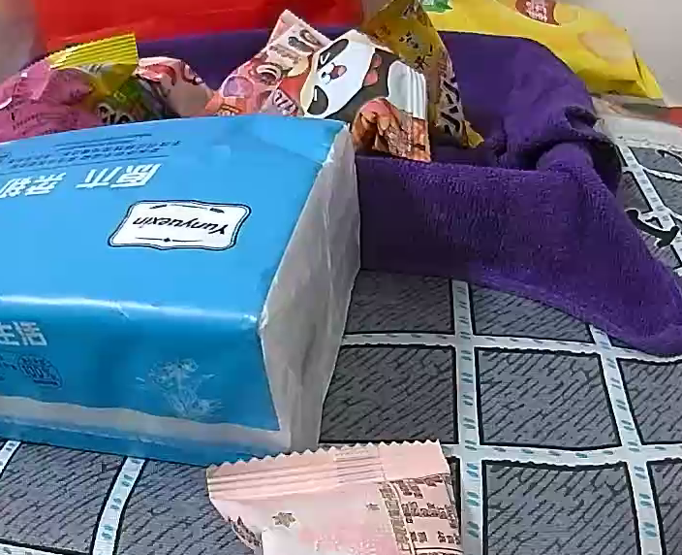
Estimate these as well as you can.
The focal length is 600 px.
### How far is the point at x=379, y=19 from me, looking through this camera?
22 cm from the camera.

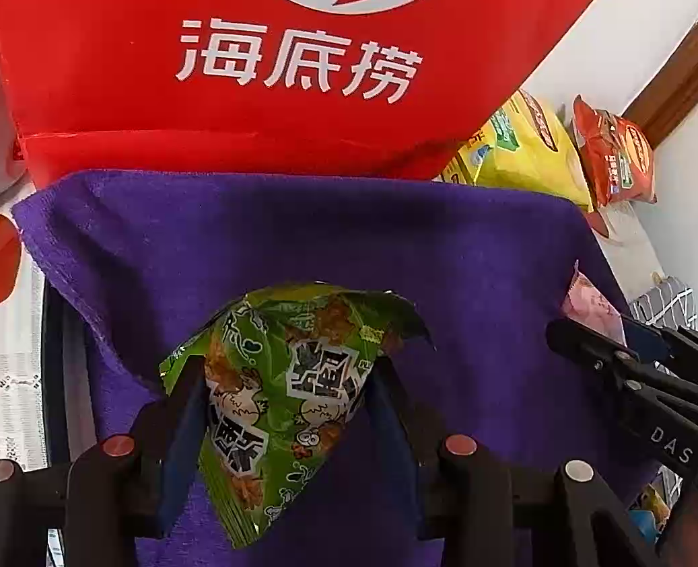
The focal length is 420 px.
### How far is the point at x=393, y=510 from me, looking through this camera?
16 cm from the camera.

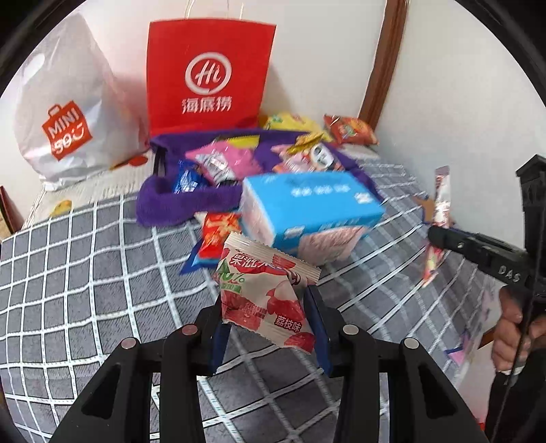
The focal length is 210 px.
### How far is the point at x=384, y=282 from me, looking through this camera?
22 cm from the camera.

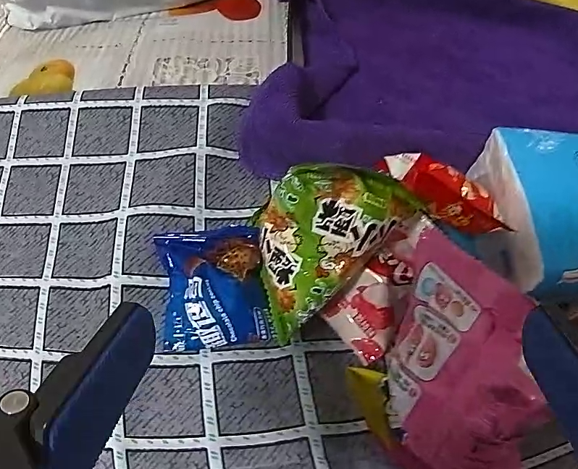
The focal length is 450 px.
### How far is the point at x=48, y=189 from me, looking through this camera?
24 cm from the camera.

